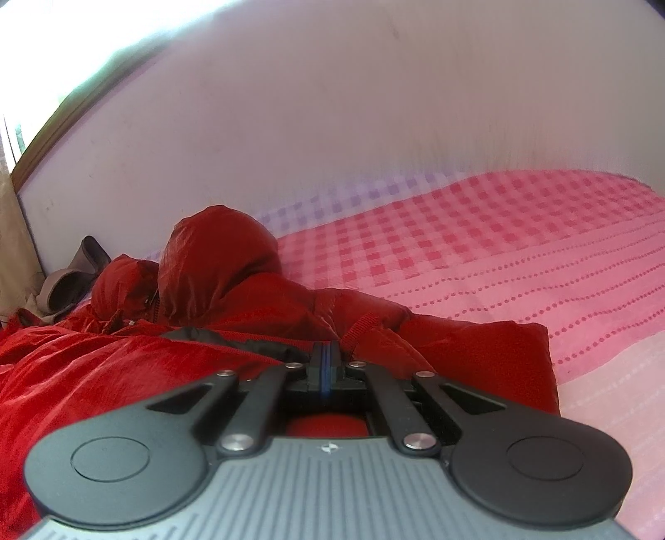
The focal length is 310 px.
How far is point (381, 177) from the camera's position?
0.429m

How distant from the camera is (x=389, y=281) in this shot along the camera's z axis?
0.912ft

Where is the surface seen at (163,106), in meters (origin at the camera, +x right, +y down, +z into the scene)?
(-0.270, -0.294, 0.394)

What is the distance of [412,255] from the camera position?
29.7 centimetres

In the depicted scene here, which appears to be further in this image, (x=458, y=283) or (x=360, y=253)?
(x=360, y=253)

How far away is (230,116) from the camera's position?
40.2cm

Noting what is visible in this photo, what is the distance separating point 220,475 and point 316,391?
45 millimetres

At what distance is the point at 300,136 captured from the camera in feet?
1.351

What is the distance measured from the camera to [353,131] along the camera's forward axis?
0.399 metres

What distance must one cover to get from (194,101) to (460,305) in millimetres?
470

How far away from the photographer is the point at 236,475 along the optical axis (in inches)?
1.81

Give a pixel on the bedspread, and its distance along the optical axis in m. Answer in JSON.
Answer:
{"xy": [498, 249], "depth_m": 0.256}

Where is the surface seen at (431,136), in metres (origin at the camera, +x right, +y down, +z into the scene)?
(0.154, -0.209, 0.383)

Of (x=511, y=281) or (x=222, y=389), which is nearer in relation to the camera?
(x=222, y=389)

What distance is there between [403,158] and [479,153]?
0.388ft

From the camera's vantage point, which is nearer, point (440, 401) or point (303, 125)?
point (440, 401)

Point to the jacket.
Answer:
(124, 374)

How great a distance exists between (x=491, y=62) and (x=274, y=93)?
1.058 feet

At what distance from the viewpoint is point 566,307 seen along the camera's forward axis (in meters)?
0.171
